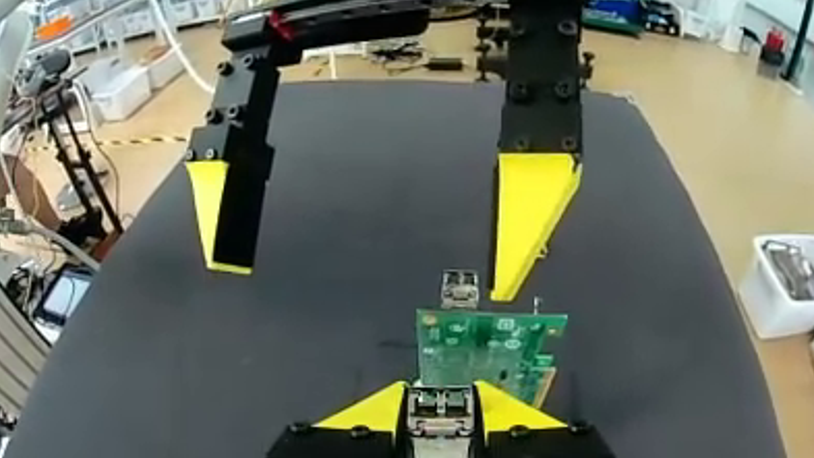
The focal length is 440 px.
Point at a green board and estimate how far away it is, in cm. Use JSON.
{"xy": [469, 347], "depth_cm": 19.7}
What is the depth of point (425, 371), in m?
0.214
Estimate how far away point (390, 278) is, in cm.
38.5
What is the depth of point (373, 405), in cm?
9.7
